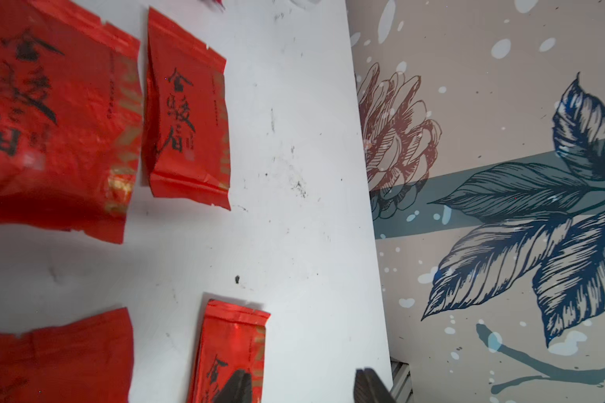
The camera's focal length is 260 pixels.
aligned with the red foil tea bag at (x=232, y=335) within 4 cm? Reply YES or NO.
Answer: NO
how far is the red foil tea bag at (x=232, y=335) in front of gripper along the direction its pointing
I need it in cm. A rough figure will do. Tell me briefly.
Answer: Roughly 7 cm.
